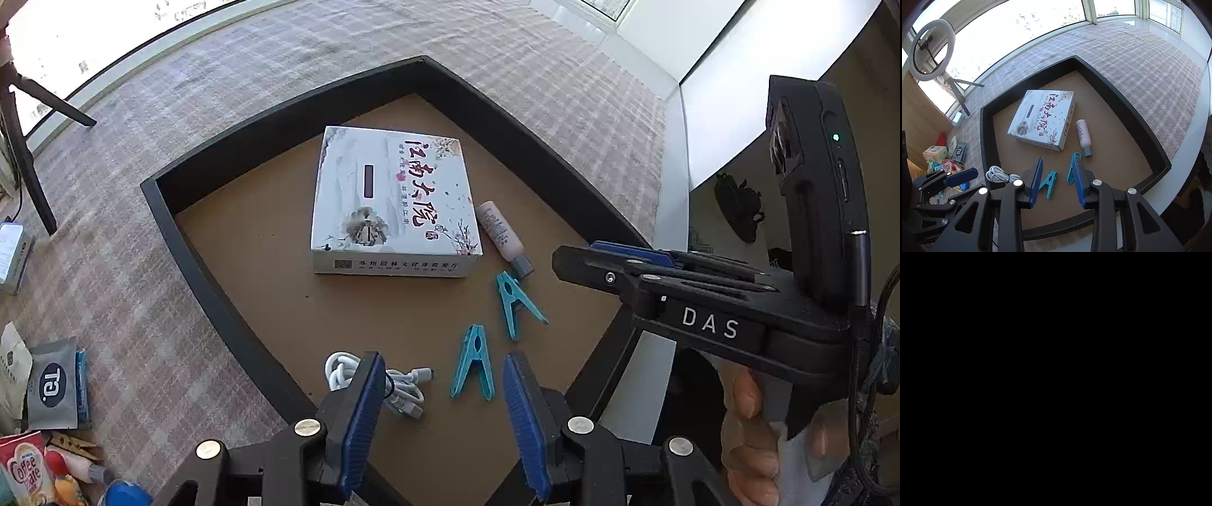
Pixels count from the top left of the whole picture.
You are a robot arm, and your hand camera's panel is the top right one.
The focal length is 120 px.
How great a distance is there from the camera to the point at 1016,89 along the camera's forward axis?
0.304m

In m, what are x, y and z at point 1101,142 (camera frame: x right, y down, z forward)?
(0.085, 0.026, 0.220)

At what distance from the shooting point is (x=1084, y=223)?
0.427ft

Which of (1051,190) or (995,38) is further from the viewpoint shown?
(995,38)

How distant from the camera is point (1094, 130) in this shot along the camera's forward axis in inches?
9.19

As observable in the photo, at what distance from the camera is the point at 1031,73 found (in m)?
0.380

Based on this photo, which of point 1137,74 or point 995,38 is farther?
point 995,38

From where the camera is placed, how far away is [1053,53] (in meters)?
0.406

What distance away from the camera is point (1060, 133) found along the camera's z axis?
208 mm

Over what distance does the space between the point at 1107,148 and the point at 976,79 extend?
0.659 m

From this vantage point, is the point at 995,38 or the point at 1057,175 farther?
the point at 995,38

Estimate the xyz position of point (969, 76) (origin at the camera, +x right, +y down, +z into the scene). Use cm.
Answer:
(-45.6, -27.2, 45.1)

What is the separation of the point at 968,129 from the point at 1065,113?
37.2 cm

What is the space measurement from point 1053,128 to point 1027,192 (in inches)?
5.98

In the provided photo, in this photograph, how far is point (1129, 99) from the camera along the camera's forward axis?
9.52 inches

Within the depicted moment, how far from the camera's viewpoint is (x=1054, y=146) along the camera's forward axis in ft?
0.696

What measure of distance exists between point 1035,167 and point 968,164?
337 millimetres
